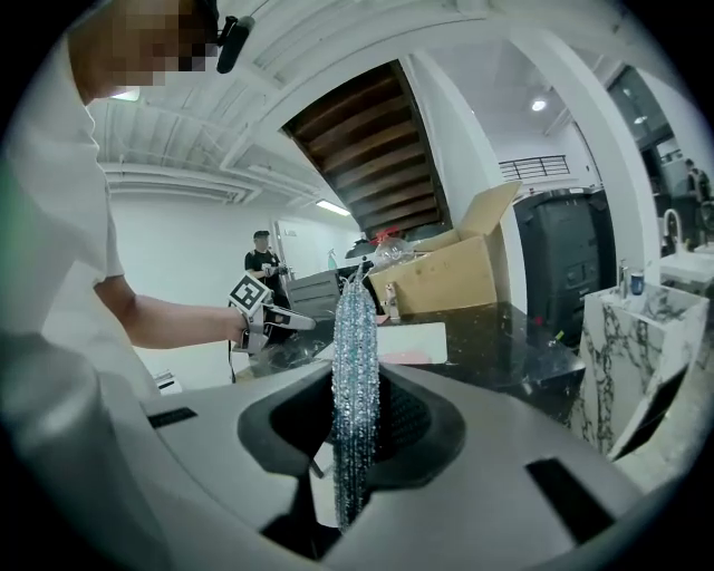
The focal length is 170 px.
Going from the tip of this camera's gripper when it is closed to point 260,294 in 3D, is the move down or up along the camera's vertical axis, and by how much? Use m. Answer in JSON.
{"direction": "up", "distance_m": 0.027}

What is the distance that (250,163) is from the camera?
1.593m

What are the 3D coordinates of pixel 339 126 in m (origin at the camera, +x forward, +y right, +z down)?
(1.393, -0.188, -1.626)

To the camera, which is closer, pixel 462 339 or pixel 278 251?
pixel 462 339

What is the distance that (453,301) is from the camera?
677 mm

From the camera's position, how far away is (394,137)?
1.417 m

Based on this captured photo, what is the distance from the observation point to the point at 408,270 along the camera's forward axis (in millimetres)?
724

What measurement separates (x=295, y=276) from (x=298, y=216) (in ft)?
3.990

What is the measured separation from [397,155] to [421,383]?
7.203ft

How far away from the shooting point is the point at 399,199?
6.939 ft

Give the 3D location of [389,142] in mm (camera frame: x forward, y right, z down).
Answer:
(1482, 343, -1489)

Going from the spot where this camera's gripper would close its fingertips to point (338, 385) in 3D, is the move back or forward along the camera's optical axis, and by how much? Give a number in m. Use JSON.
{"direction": "back", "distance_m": 0.027}

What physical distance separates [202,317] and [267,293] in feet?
0.460

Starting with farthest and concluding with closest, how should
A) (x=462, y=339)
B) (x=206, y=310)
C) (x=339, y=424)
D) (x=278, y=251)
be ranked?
1. (x=278, y=251)
2. (x=462, y=339)
3. (x=206, y=310)
4. (x=339, y=424)

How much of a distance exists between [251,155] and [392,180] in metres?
1.747

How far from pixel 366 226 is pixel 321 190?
107.6 centimetres

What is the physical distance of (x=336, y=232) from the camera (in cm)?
412.4

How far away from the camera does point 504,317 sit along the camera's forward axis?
459 millimetres

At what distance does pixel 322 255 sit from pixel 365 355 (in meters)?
3.638

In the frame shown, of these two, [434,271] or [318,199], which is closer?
[434,271]

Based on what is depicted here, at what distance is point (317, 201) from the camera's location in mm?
2980

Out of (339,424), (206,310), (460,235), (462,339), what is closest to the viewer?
(339,424)

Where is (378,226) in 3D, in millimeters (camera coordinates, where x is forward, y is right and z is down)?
(2622, 338, -879)

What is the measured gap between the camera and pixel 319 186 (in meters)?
2.625

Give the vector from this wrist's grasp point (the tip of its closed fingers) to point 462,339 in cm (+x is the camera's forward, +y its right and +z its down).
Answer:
(32.6, 31.2, 11.6)

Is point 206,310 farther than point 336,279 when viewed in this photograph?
No

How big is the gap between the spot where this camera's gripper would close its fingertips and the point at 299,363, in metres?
0.493
